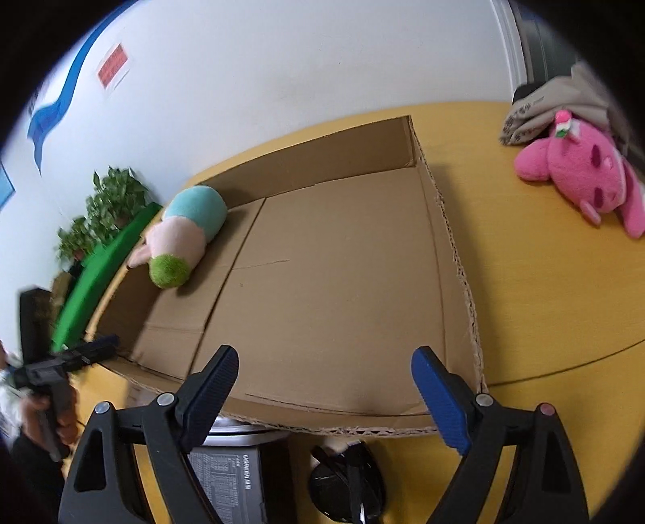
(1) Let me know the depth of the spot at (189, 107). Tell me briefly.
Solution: Relative to the camera, the spot at (189, 107) sits at a depth of 721 mm.
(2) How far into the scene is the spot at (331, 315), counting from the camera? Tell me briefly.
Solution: Seen from the camera, the spot at (331, 315) lies at a depth of 228 mm.
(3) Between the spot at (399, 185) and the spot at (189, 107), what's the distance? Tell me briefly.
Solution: The real-world distance between the spot at (399, 185) and the spot at (189, 107) is approximately 957 mm.
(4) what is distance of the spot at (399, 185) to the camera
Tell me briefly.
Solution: The distance from the camera to the spot at (399, 185) is 319 mm.
